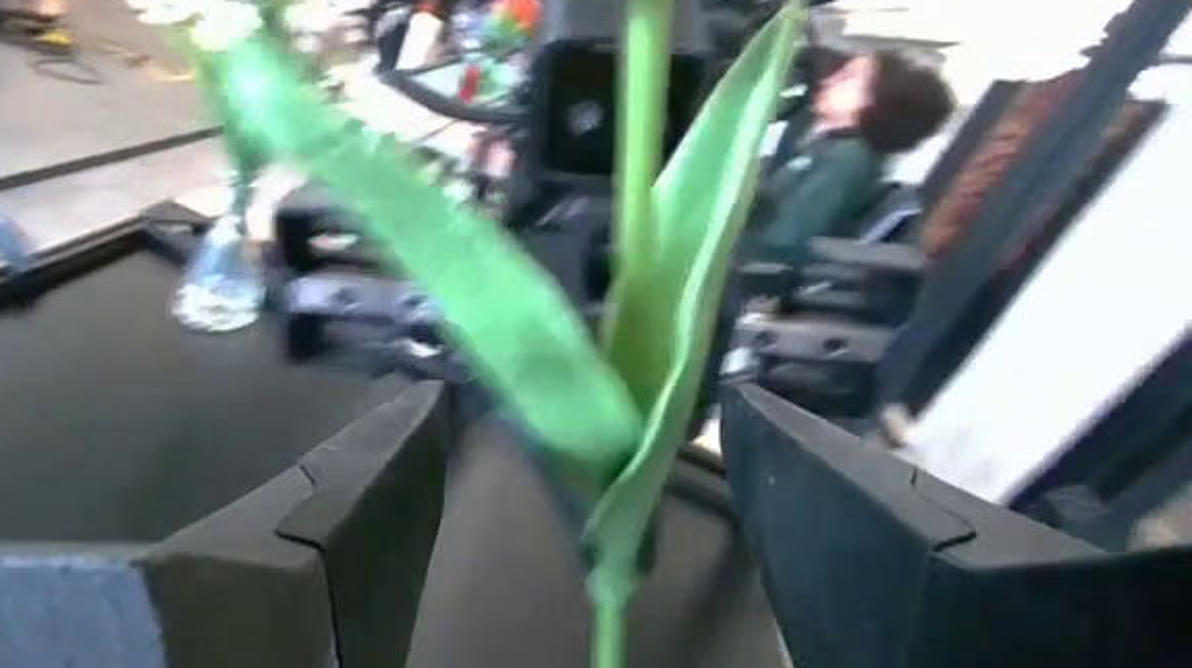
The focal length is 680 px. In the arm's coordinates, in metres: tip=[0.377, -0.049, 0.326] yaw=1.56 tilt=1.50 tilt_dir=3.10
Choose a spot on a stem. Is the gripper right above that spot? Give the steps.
Stem: pixel (628, 337)
Going straight down, the gripper lands at: (594, 417)
Offset right in the image ≈ 0.005 m
Offset up in the image ≈ 0.015 m
Image right, in the arm's axes = (cos(yaw), sin(yaw)) = (cos(1.56), sin(1.56)) = (0.011, 1.000)
Image up, in the arm's axes = (-sin(yaw), cos(yaw)) = (-1.000, 0.011)
Move = offset right * image right + offset up * image up = 0.005 * (0.011, 1.000) + 0.015 * (-1.000, 0.011) = (-0.015, 0.005) m
Goal = tip + move = (0.377, -0.049) + (-0.015, 0.005) = (0.362, -0.044) m
Length of the move = sqrt((-0.015)^2 + 0.005^2) = 0.016 m
Lined up (within 0.02 m)? 0.016 < 0.02, so yes
